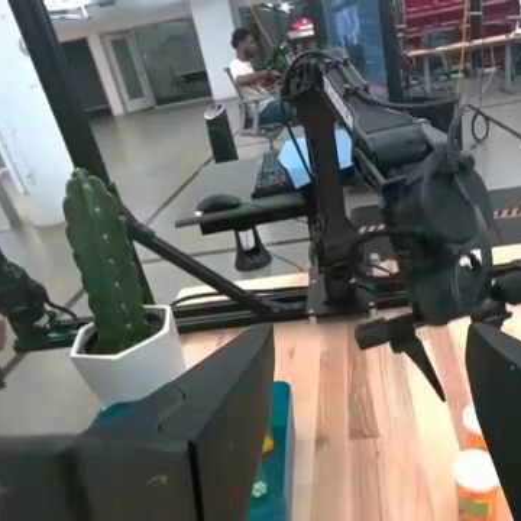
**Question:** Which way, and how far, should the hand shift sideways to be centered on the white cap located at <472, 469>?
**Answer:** right 131 mm

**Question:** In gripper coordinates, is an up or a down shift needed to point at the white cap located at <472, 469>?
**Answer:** down

